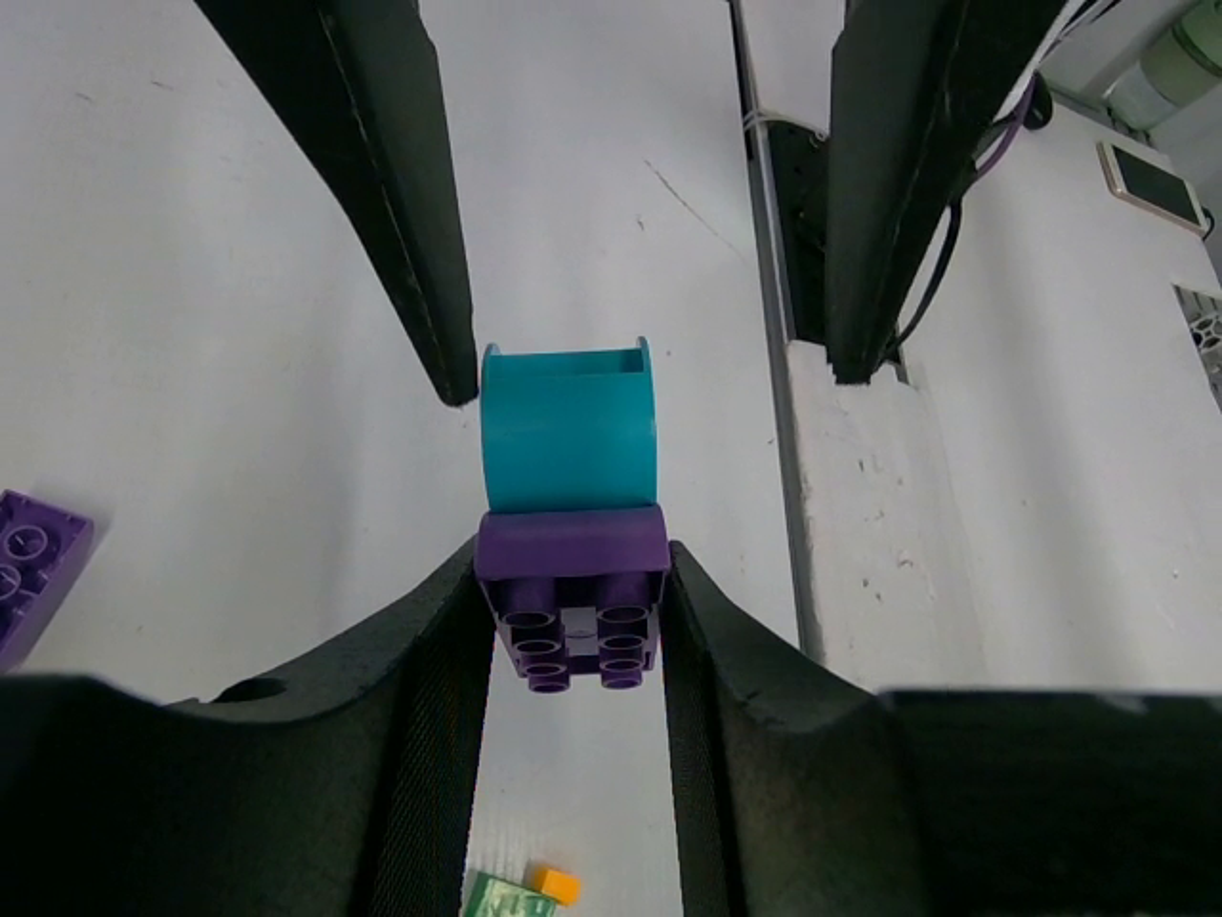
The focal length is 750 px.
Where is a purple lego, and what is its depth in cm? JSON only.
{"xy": [569, 581], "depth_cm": 12.1}
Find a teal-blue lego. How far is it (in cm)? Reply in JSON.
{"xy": [566, 419], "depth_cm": 13.4}
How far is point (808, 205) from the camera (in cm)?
53.6
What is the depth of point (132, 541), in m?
0.306
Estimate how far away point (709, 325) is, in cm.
48.0
